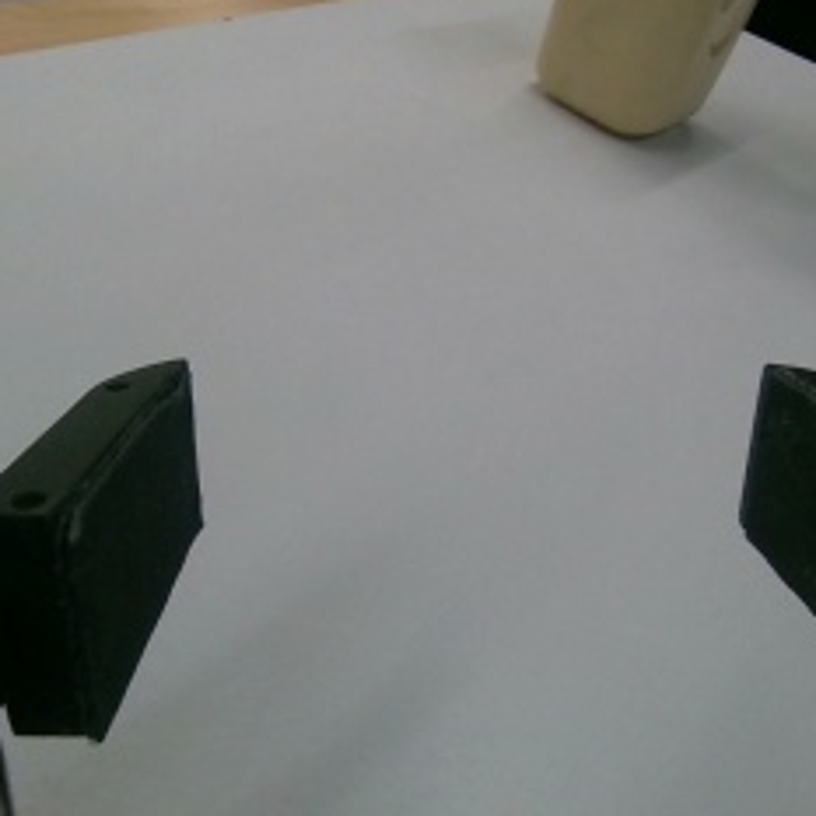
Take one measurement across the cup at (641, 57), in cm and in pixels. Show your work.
True span ≈ 9.6 cm
Edge pixels: (541, 57), (726, 57)
Apparent span = 726 - 541 = 185 px
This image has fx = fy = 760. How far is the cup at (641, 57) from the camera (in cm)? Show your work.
Distance = focal length * true span / apparent span = 760 * 9.6 / 185 = 39.4 cm
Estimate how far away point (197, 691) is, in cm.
16.5
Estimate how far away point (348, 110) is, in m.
0.373
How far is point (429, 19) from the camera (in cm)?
47.5
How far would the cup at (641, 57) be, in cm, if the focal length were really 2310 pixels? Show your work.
Distance = focal length * true span / apparent span = 2310 * 9.6 / 185 = 119.9 cm
